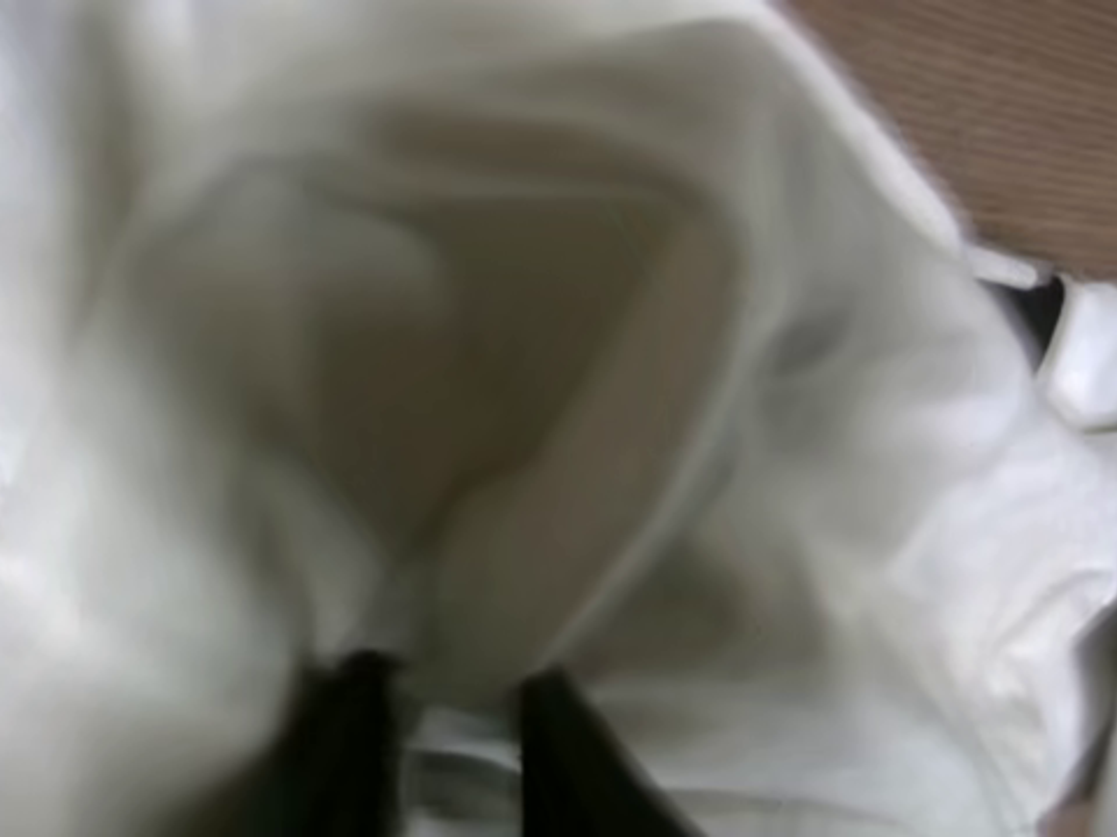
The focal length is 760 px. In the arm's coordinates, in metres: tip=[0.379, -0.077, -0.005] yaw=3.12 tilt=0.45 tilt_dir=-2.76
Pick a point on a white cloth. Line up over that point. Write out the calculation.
White cloth: at (268, 305)
Spot straight below the gripper: (416, 647)
Gap right in the picture: about -0.016 m
Gap up in the picture: about 0.047 m
Picture right, in the arm's axes = (cos(yaw), sin(yaw)) = (cos(3.12), sin(3.12)) = (-1.000, 0.022)
Picture up, in the arm's axes = (-sin(yaw), cos(yaw)) = (-0.022, -1.000)
Move = gap right * picture right + gap up * picture up = -0.016 * (-1.000, 0.022) + 0.047 * (-0.022, -1.000) = (0.015, -0.047) m
New position = tip + move = (0.379, -0.077) + (0.015, -0.047) = (0.394, -0.124) m
Distance to move = sqrt(0.015^2 + (-0.047)^2) = 0.049 m
Lined up already (within 0.02 m)? 0.049 >= 0.02, so no
